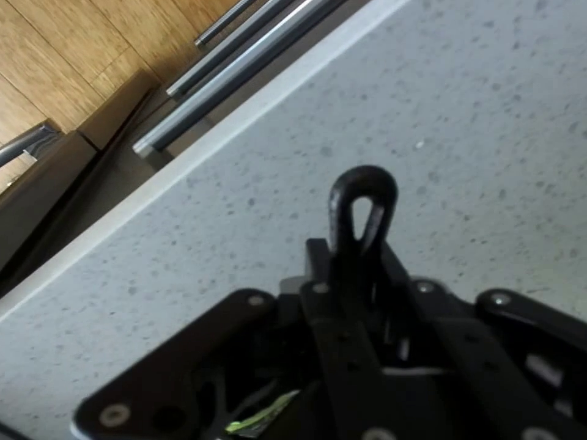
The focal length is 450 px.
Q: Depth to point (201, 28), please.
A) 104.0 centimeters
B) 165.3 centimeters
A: A)
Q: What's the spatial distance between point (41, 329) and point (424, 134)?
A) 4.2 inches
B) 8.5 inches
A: B)
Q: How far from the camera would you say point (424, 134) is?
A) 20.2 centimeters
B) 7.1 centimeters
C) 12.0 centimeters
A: A)
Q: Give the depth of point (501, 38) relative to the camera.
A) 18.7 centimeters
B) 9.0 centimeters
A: A)
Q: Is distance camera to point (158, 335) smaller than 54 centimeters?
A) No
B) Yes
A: B)
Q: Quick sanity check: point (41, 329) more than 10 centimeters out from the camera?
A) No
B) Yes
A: B)
